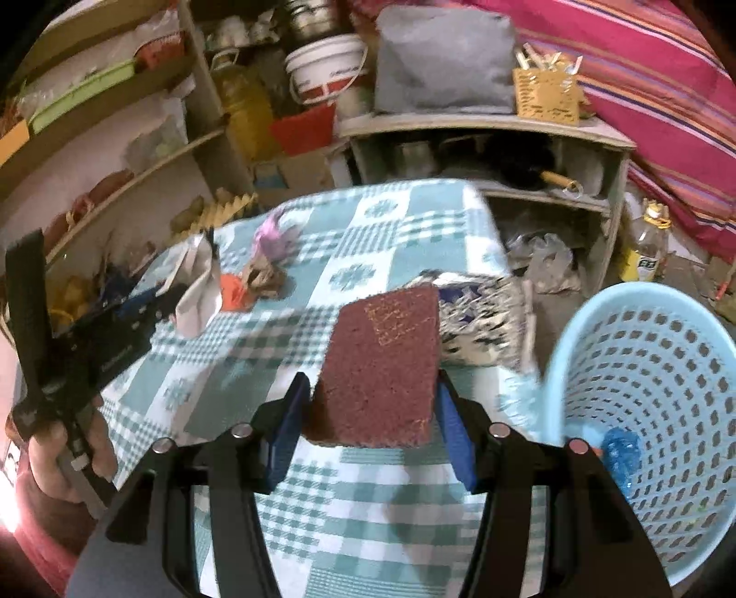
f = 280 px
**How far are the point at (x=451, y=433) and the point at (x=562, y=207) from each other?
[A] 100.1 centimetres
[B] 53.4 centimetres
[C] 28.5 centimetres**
A

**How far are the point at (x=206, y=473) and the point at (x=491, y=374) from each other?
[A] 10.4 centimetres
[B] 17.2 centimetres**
B

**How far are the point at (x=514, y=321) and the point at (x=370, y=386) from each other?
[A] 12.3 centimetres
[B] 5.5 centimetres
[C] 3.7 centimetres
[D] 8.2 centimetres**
A

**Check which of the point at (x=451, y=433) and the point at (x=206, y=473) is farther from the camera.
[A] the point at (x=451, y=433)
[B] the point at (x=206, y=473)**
A

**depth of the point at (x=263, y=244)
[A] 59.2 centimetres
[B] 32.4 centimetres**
B

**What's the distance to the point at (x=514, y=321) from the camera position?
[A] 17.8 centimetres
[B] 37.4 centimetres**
A

